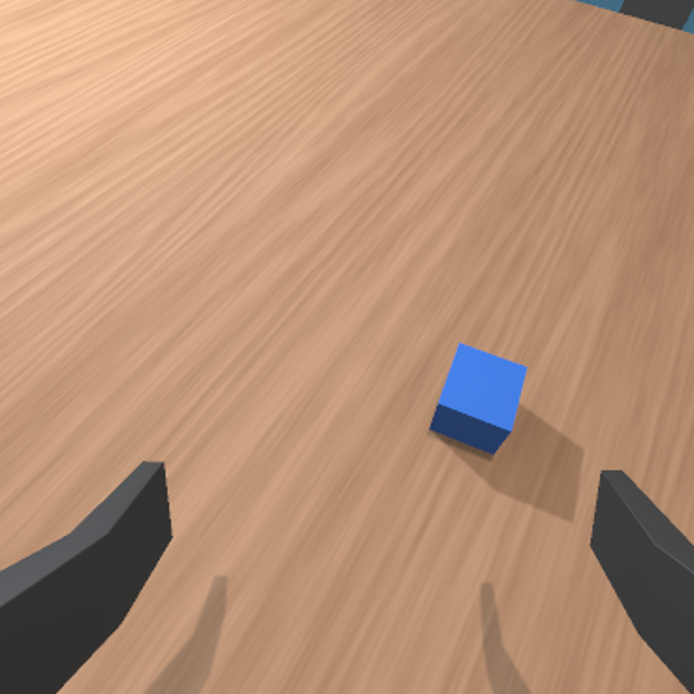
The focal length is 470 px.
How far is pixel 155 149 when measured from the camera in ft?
1.045

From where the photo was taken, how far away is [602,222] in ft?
0.914

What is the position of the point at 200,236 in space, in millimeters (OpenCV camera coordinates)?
(-85, -68, 280)

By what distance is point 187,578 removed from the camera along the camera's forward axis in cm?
19.6

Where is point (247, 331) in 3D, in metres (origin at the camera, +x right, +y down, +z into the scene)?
(-0.050, -0.011, 0.248)

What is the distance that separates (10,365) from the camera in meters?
0.242

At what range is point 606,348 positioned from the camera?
237 millimetres

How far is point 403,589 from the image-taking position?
0.191 meters

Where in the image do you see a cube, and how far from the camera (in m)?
(478, 399), 0.193 m

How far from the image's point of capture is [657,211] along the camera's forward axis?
28.2 centimetres

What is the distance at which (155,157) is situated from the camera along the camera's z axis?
315 mm
